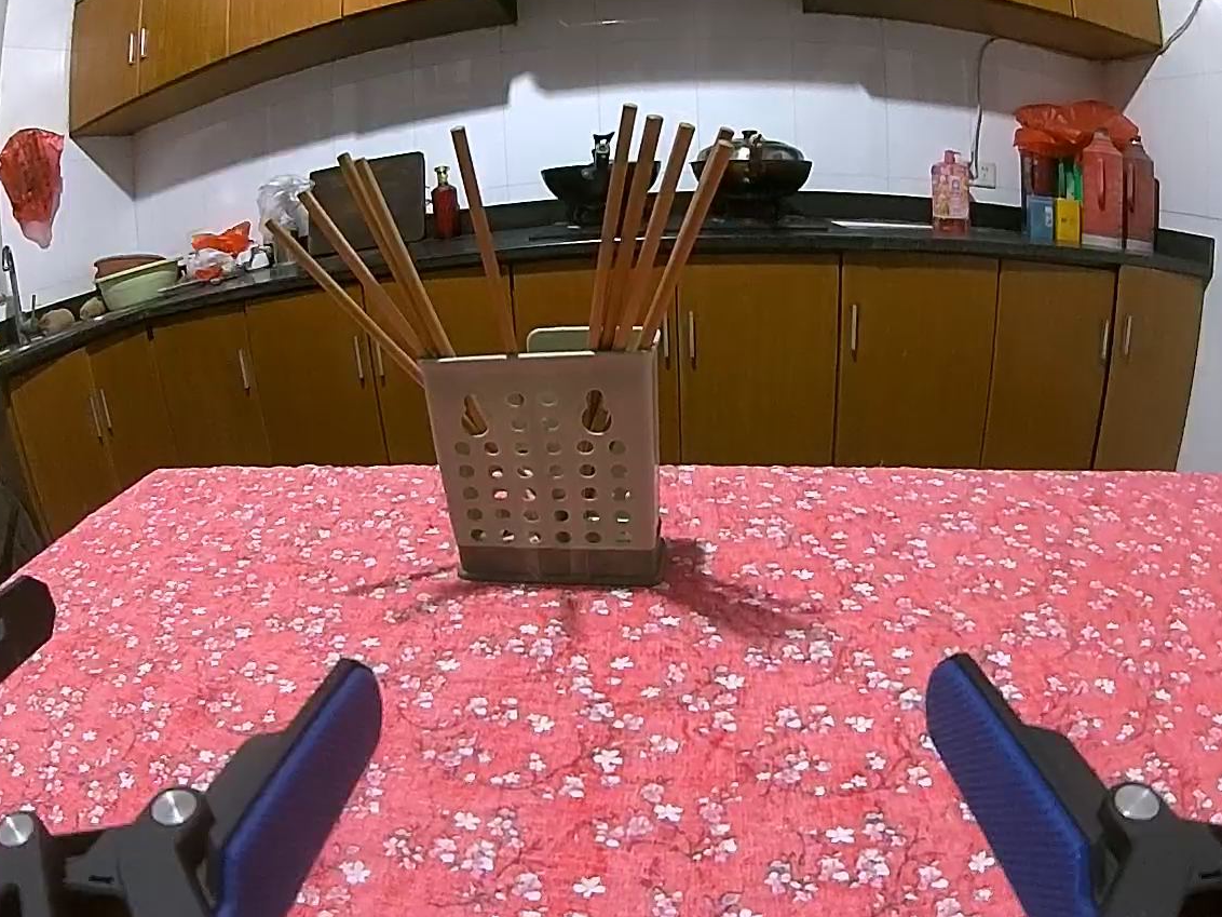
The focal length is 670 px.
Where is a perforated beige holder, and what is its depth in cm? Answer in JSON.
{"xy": [553, 491], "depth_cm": 38.1}
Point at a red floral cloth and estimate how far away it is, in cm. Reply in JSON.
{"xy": [655, 891], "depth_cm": 20.7}
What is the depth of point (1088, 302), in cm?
142.2
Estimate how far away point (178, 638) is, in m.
0.333
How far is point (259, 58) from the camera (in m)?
1.459
